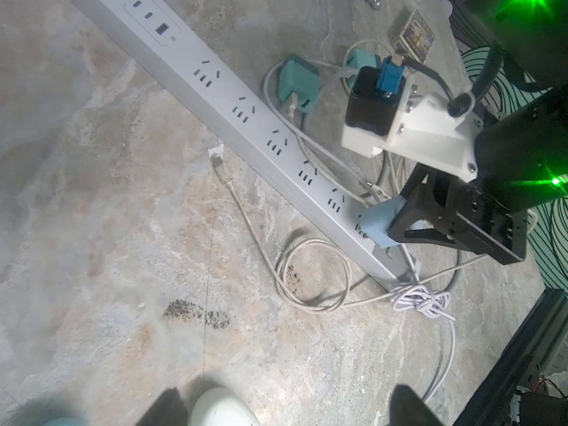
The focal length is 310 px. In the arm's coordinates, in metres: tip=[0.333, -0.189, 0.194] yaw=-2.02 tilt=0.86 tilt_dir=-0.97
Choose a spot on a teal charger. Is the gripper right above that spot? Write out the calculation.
Teal charger: pixel (297, 84)
Spot straight below the gripper: (168, 340)
Offset right in the picture ≈ 0.104 m
Offset up in the picture ≈ 0.240 m
Picture right, in the arm's axes = (cos(yaw), sin(yaw)) = (cos(-2.02), sin(-2.02)) = (-0.434, -0.901)
Picture up, in the arm's axes = (-sin(yaw), cos(yaw)) = (0.901, -0.434)
Move = offset right * picture right + offset up * picture up = 0.104 * (-0.434, -0.901) + 0.240 * (0.901, -0.434) = (0.171, -0.198) m
Target = tip + move = (0.333, -0.189) + (0.171, -0.198) = (0.504, -0.387) m
Length of the move = sqrt(0.171^2 + (-0.198)^2) = 0.262 m
Lined up (within 0.02 m)? 0.262 >= 0.02, so no
